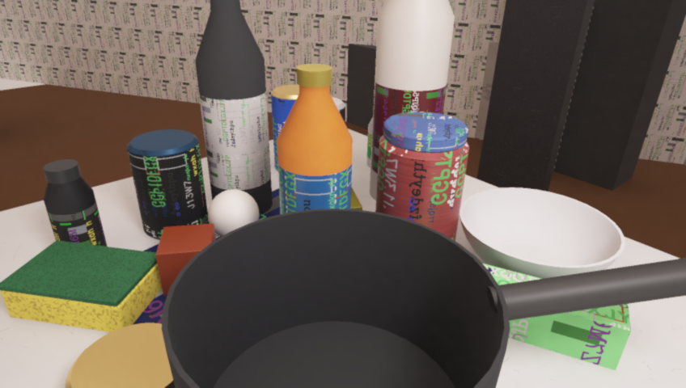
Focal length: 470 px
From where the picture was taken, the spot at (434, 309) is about 36.6 centimetres away.
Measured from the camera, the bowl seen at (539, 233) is 54.5 centimetres away.
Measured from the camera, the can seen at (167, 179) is 49.9 centimetres away.
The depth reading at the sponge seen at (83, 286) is 40.4 centimetres.
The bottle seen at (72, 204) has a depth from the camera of 45.9 centimetres.
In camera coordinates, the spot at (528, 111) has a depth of 167.4 centimetres.
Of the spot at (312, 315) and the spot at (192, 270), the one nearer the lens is the spot at (192, 270).
